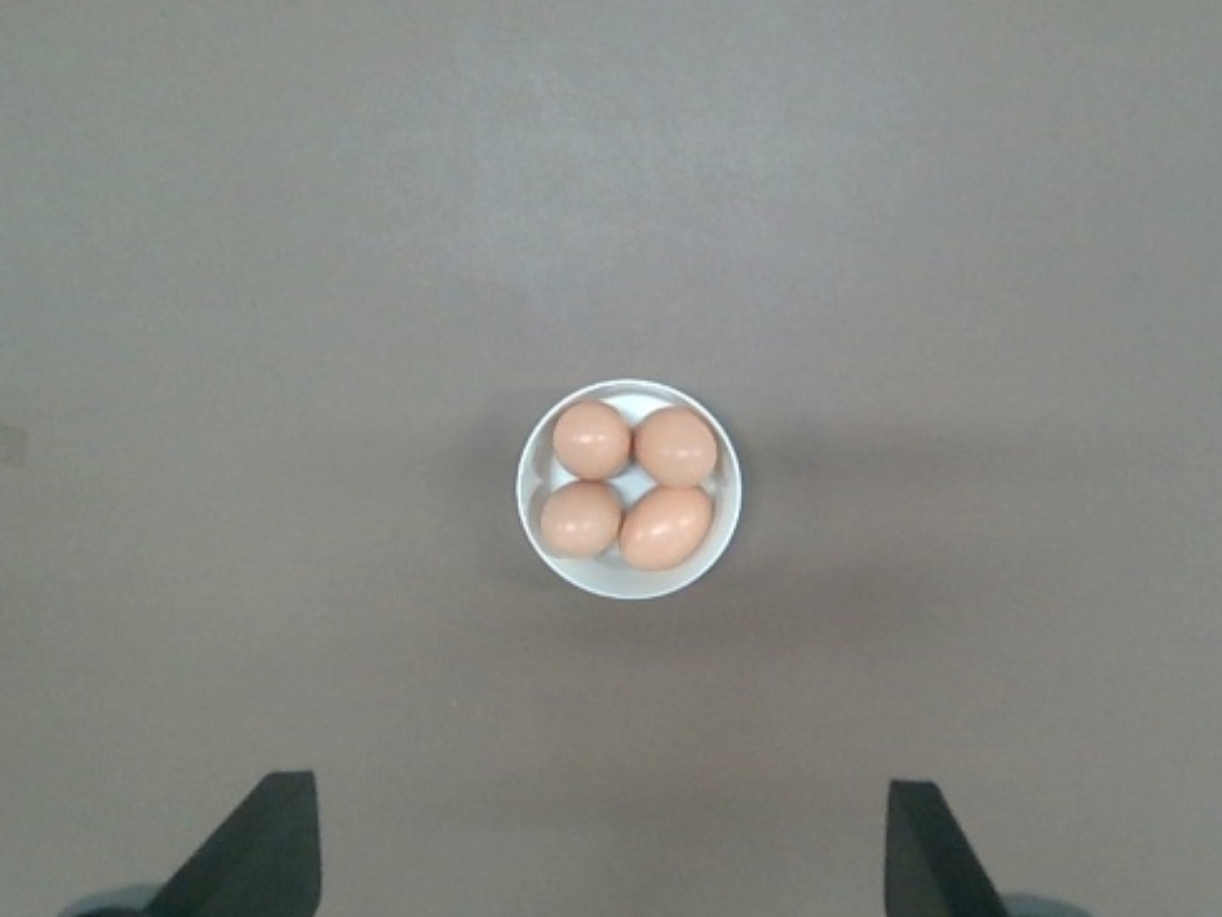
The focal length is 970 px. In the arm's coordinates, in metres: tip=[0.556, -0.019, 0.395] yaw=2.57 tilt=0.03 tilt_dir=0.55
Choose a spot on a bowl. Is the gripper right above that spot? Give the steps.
Bowl: at (637, 397)
Going straight down, the gripper lands at: (656, 470)
Error right in the image ≈ -0.011 m
Error up in the image ≈ 0.035 m
Image right, in the arm's axes = (cos(yaw), sin(yaw)) = (cos(2.57), sin(2.57)) = (-0.841, 0.541)
Image up, in the arm's axes = (-sin(yaw), cos(yaw)) = (-0.541, -0.841)
Move = error right · image right + error up · image up = -0.011 · (-0.841, 0.541) + 0.035 · (-0.541, -0.841) = (-0.010, -0.035) m
New position = tip + move = (0.556, -0.019) + (-0.010, -0.035) = (0.546, -0.054) m
Length of the move = √((-0.010)² + (-0.035)²) = 0.036 m
Lined up (within 0.02 m)? 0.036 ≥ 0.02, so no
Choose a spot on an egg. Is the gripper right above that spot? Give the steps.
Egg: at (664, 527)
Going straight down, the gripper lands at: (656, 470)
Error right in the image ≈ 0.004 m
Error up in the image ≈ -0.028 m
Image right, in the arm's axes = (cos(yaw), sin(yaw)) = (cos(2.57), sin(2.57)) = (-0.841, 0.541)
Image up, in the arm's axes = (-sin(yaw), cos(yaw)) = (-0.541, -0.841)
Move = error right · image right + error up · image up = 0.004 · (-0.841, 0.541) + (-0.028) · (-0.541, -0.841) = (0.012, 0.026) m
New position = tip + move = (0.556, -0.019) + (0.012, 0.026) = (0.568, 0.007) m
Length of the move = √(0.012² + 0.026²) = 0.029 m
Lined up (within 0.02 m)? 0.029 ≥ 0.02, so no
